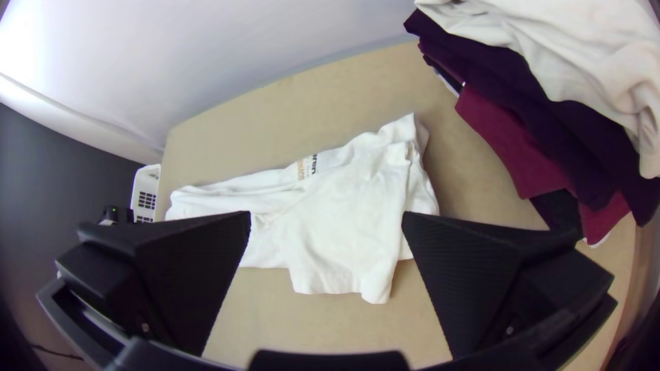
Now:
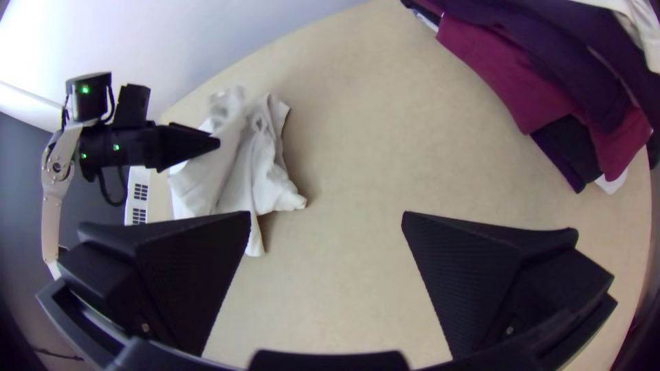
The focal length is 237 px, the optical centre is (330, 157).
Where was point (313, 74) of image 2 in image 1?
[331, 118]
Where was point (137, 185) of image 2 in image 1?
[142, 193]
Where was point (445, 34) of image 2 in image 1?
[464, 106]
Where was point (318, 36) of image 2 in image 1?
[337, 77]
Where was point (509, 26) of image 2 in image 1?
[525, 116]
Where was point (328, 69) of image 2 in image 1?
[347, 114]
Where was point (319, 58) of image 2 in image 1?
[337, 101]
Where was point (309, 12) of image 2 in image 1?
[327, 46]
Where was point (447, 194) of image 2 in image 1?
hidden
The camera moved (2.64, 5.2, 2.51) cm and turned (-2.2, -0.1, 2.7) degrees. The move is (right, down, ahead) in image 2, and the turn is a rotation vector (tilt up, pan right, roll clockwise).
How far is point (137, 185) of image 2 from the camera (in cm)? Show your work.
Same point in image 1: (142, 193)
Lens distortion: too large to triangulate
Depth ≈ 88.9 cm
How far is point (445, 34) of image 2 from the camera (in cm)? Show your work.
Same point in image 1: (464, 106)
Lens distortion: too large to triangulate
Depth ≈ 19.1 cm
